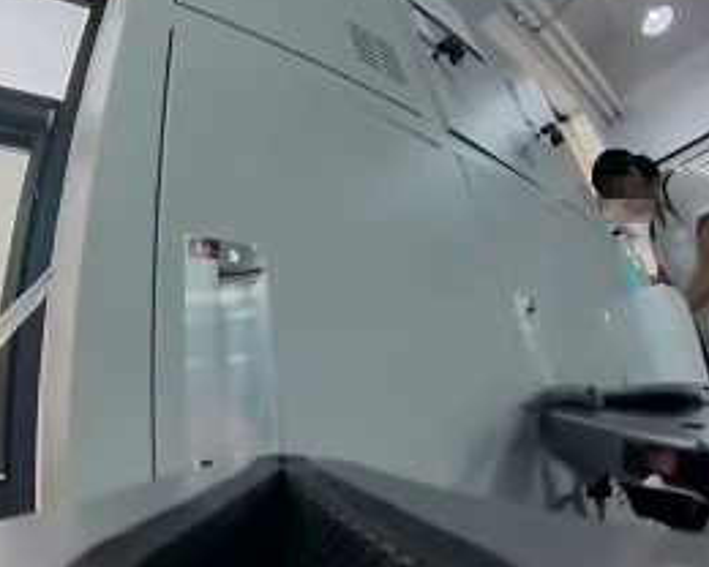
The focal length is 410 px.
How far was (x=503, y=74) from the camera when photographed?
2.381 feet

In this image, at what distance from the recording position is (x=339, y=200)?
0.826 ft

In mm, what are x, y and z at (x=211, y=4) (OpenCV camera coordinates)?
(-96, -201, 244)

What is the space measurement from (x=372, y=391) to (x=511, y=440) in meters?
0.141

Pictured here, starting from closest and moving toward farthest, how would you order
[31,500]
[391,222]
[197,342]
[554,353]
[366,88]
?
1. [197,342]
2. [391,222]
3. [366,88]
4. [554,353]
5. [31,500]

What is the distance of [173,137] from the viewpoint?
184 millimetres

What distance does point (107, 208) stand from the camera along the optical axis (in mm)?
149

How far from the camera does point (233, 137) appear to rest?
0.693 feet

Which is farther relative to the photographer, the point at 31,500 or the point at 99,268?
the point at 31,500

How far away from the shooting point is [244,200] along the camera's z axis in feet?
0.658

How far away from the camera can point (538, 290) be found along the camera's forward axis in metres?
0.417

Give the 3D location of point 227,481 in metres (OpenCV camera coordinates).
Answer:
(-0.030, 0.049, 0.093)

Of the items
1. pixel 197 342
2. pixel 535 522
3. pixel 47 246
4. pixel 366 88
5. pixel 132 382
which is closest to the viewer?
pixel 535 522

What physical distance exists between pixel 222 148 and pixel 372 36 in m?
0.281

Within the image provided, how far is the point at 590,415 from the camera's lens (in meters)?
0.224

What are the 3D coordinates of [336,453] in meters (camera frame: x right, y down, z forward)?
(-0.007, 0.080, 0.185)

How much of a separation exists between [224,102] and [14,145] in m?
0.992

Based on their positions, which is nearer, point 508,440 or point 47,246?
point 508,440

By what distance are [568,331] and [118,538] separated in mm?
467

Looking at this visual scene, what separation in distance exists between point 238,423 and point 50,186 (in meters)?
0.877

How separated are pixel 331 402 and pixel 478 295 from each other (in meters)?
0.177

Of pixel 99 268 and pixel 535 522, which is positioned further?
pixel 99 268

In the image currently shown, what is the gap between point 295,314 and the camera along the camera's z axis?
7.78 inches
